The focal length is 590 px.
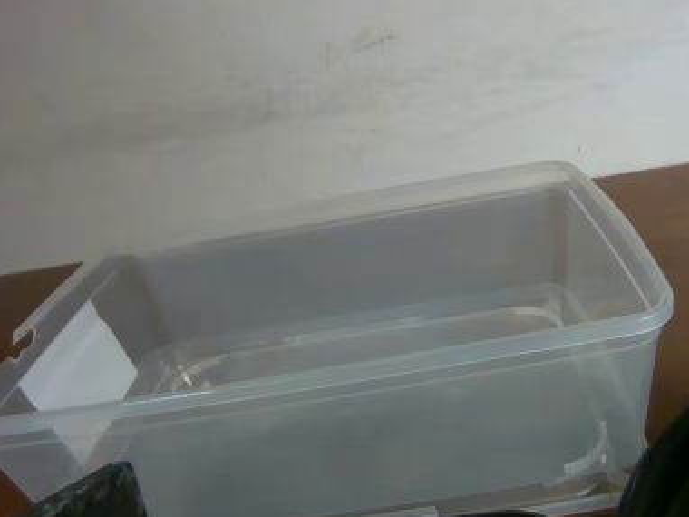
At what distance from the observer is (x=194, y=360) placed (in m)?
0.452

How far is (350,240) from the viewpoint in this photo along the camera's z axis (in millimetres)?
401

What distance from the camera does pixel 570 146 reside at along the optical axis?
1.899 feet

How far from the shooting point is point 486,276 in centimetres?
40.9

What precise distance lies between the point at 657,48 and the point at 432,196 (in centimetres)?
31.6

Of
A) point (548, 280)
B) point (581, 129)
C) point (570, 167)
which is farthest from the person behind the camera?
point (581, 129)

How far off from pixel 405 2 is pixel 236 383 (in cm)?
41.9

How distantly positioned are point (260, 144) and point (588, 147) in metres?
0.334

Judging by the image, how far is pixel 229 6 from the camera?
559 millimetres

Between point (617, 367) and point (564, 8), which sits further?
point (564, 8)

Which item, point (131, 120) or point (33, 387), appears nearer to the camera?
point (33, 387)

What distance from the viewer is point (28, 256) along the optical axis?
71.4cm

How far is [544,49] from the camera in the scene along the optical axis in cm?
53.9

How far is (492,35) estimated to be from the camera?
54.0 cm

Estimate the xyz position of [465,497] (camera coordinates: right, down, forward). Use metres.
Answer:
(0.059, 0.117, 0.278)

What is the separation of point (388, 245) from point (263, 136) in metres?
0.265

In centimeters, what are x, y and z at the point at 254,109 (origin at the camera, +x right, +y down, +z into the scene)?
(-8.5, -14.5, 60.2)

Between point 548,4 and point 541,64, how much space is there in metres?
0.052

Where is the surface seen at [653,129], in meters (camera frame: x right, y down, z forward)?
(0.312, -0.131, 0.560)

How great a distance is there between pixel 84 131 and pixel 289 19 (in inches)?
9.39

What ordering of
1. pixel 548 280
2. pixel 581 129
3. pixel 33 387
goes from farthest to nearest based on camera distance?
pixel 581 129 > pixel 548 280 > pixel 33 387

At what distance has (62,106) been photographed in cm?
62.4

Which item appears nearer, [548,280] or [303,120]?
[548,280]
